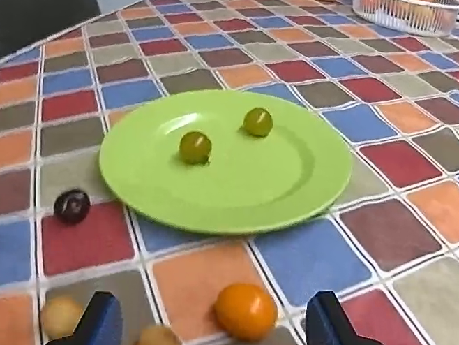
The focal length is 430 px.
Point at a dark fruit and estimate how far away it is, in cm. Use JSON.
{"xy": [73, 202], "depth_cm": 31.4}
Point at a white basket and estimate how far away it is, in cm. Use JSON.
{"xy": [395, 4], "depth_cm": 77.4}
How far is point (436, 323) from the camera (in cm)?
24.9
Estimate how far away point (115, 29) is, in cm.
72.7
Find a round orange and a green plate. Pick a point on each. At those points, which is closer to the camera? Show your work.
Round orange: at (243, 309), depth ≈ 23.5 cm
Green plate: at (278, 180), depth ≈ 36.3 cm
Compare the depths: 23.5 < 36.3
Answer: round orange
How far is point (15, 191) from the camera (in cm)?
35.4
